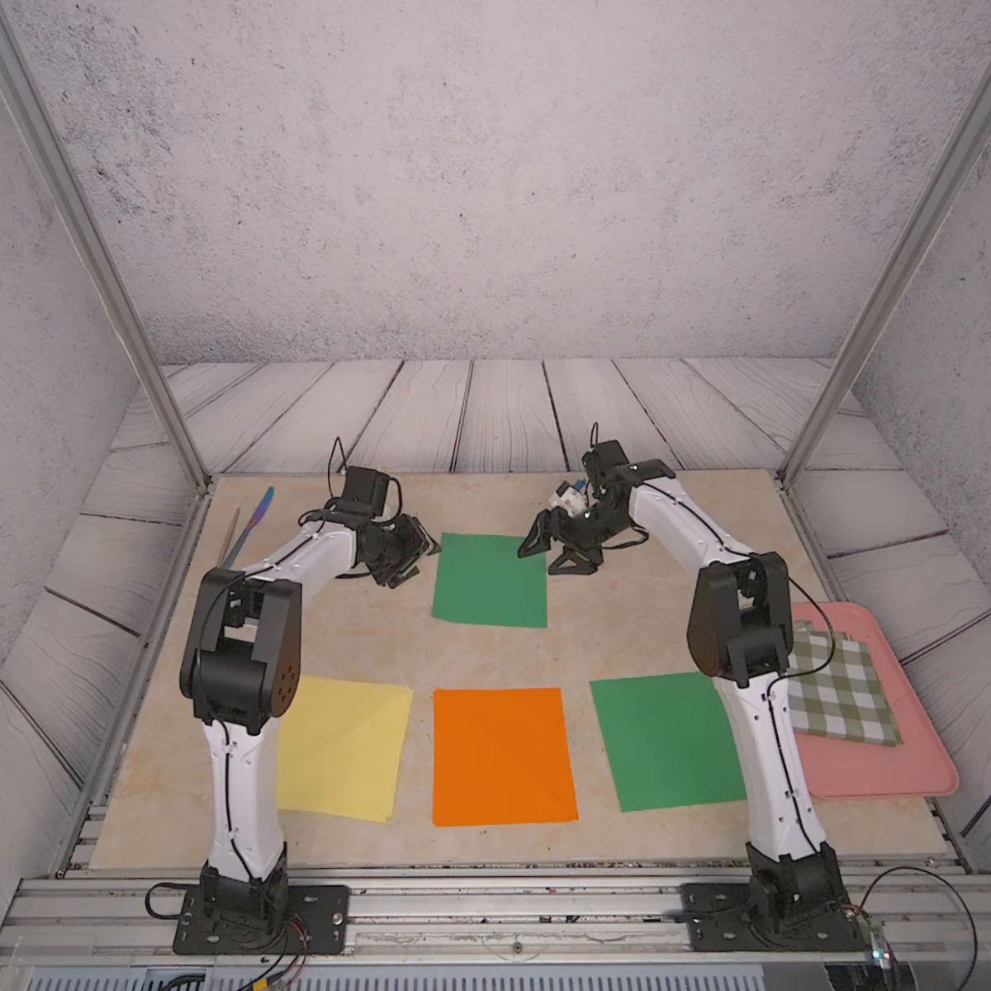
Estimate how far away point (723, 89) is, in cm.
78.2
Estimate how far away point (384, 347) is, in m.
1.067
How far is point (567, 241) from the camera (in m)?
0.928
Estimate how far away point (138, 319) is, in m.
1.003
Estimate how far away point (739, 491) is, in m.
1.219
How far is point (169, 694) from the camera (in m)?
0.953
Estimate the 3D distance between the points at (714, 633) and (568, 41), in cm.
71.0
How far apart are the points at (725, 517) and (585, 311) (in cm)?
47.4
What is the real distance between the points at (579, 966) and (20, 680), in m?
0.746
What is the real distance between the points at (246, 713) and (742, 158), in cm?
91.9
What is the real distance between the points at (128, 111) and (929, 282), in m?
1.123
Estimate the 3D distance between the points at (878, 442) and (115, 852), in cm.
127.0
